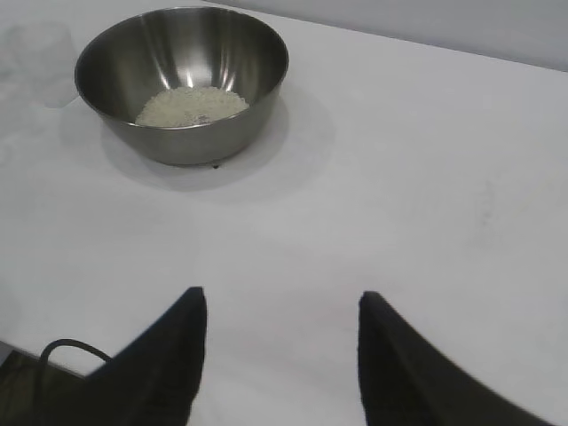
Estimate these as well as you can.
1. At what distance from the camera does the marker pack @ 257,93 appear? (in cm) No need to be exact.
I can't spot any marker pack.
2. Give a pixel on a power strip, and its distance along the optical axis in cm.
This photo doesn't show any power strip.
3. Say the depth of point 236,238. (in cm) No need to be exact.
41 cm
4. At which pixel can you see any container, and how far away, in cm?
182,84, 52 cm
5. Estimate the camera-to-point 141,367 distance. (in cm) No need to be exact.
8 cm
